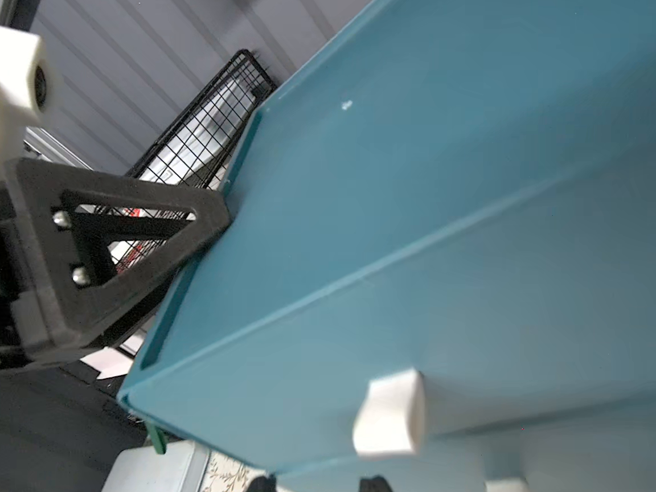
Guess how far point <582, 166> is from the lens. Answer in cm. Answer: 6.3 centimetres
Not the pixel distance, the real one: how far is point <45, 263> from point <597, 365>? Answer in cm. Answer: 16.2 centimetres
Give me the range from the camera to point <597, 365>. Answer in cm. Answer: 8.9 centimetres
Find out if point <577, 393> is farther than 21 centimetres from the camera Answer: No
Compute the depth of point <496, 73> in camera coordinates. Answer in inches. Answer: 3.9 inches
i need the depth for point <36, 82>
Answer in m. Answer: 0.176 metres
